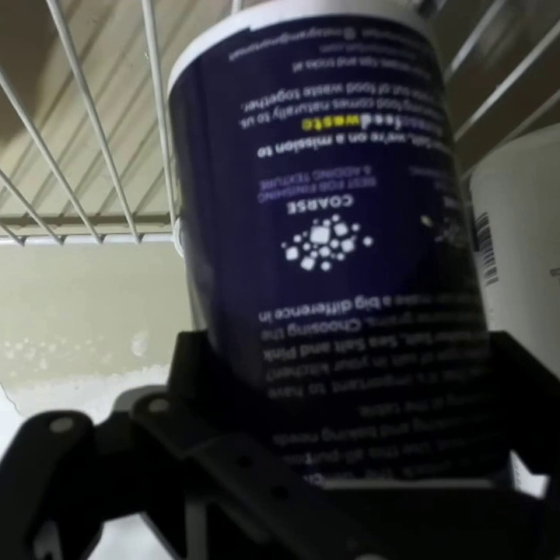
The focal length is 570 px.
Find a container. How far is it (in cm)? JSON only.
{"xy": [336, 286], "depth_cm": 12.5}
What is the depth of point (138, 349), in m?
0.402
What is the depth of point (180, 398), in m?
0.119
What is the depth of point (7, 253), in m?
0.412
